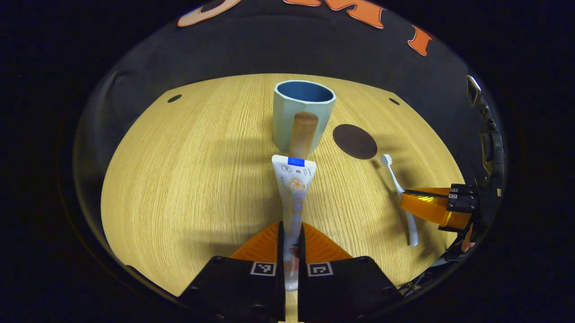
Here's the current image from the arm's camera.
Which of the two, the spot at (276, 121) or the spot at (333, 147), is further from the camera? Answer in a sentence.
Between the spot at (276, 121) and the spot at (333, 147), the more distant from the lens is the spot at (333, 147).
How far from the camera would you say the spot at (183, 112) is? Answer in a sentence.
Measured from the camera, the spot at (183, 112) is 26.1 cm away.
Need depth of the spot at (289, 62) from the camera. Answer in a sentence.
The estimated depth of the spot at (289, 62) from the camera is 41.6 cm.
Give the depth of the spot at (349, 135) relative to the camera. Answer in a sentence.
Measured from the camera, the spot at (349, 135) is 23.1 cm away.
